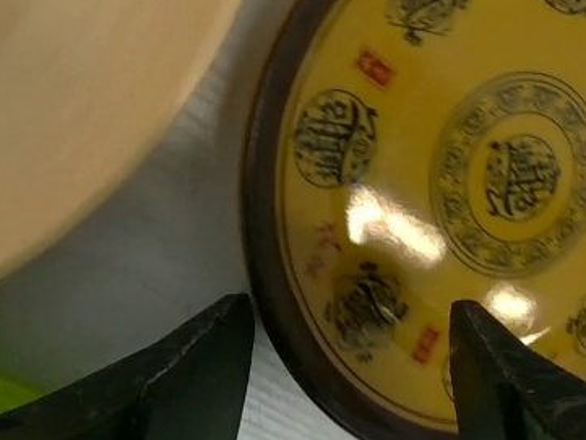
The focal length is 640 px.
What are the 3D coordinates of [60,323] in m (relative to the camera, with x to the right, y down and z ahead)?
(-0.050, 0.023, 0.143)

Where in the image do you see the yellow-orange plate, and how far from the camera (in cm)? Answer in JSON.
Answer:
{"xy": [26, 57], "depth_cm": 12.3}

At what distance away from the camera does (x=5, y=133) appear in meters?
0.123

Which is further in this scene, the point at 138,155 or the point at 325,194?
the point at 325,194

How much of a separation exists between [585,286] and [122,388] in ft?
0.430

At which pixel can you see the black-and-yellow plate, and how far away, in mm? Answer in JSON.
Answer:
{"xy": [505, 155], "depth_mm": 159}

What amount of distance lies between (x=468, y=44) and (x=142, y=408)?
11.2cm

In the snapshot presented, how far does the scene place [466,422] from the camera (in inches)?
4.48

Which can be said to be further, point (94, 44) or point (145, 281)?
point (145, 281)

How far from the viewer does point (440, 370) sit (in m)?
0.163

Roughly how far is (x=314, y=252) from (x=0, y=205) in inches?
2.58

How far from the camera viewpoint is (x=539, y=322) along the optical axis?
16.9 cm

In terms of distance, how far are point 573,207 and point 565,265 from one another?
0.054ft

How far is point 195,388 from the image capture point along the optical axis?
10.6cm

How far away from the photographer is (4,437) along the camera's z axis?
2.87 inches

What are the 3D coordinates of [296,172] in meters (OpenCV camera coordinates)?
(0.001, -0.011, 0.146)

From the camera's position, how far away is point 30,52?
0.405 feet

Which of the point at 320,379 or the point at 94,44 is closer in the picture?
the point at 94,44

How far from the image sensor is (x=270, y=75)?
0.454ft
